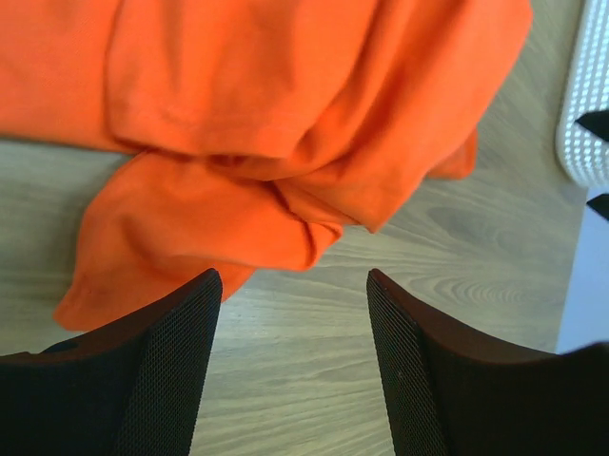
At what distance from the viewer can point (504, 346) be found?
76 millimetres

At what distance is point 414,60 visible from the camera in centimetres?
15.2

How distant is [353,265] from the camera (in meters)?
0.273

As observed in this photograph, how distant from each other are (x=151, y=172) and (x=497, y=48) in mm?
159

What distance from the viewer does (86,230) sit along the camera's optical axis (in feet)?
0.462

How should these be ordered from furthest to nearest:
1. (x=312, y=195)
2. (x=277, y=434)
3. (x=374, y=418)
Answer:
(x=374, y=418)
(x=277, y=434)
(x=312, y=195)

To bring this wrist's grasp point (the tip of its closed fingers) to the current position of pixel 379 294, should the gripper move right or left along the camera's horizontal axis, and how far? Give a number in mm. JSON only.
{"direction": "right", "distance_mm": 31}

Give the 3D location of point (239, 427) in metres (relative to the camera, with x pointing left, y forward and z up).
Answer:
(0.041, 0.224, -0.118)

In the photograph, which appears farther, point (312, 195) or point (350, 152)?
point (312, 195)

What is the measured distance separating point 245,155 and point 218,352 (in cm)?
11.7

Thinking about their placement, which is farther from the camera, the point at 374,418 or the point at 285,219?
the point at 374,418

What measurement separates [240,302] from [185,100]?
0.113m

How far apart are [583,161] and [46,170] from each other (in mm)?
607

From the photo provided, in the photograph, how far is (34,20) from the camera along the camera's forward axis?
0.127 meters

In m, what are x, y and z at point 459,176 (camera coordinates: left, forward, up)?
(-0.133, 0.325, 0.050)

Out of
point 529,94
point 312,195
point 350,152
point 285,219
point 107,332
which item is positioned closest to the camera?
point 107,332

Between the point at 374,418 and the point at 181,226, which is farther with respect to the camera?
the point at 374,418

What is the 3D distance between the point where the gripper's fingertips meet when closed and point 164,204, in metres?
0.061

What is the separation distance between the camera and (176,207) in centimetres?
16.1

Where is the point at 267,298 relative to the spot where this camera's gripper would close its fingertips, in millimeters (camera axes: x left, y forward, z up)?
(18, 76, -23)

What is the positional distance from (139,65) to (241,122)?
44 mm

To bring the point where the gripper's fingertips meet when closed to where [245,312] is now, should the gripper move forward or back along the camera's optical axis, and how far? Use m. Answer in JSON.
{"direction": "forward", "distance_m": 0.066}

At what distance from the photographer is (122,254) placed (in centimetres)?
14.6

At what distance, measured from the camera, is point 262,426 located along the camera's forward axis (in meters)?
0.235

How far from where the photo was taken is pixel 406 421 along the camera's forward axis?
0.309 ft

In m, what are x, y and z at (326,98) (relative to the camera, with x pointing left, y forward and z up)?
(-0.008, 0.151, 0.055)
